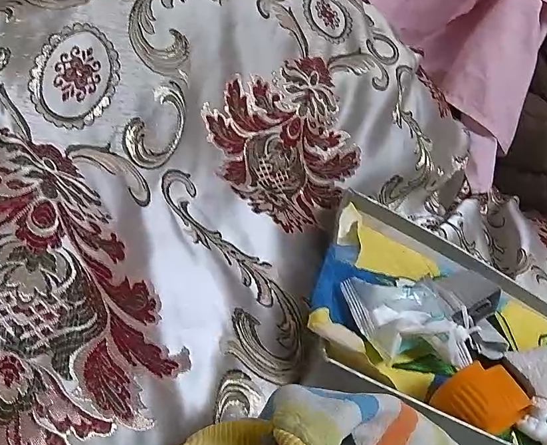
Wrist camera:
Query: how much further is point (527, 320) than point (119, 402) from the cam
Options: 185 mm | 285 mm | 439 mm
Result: 285 mm
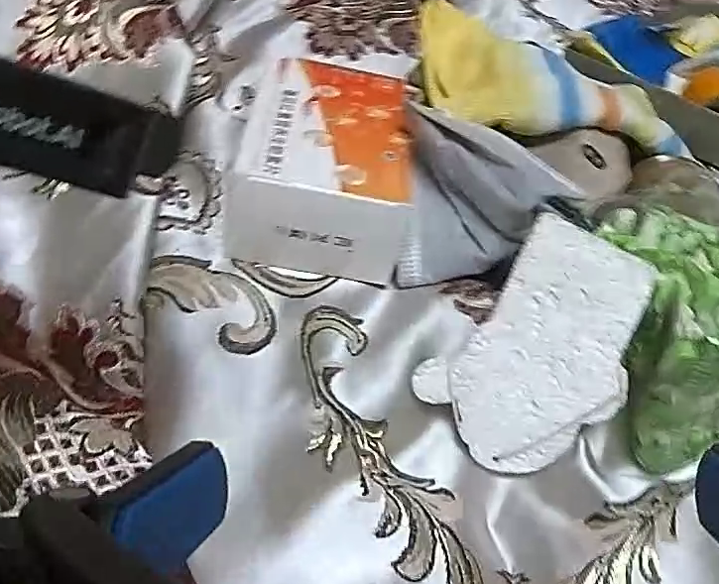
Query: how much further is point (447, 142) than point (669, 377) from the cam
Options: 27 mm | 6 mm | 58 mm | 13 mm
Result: 58 mm
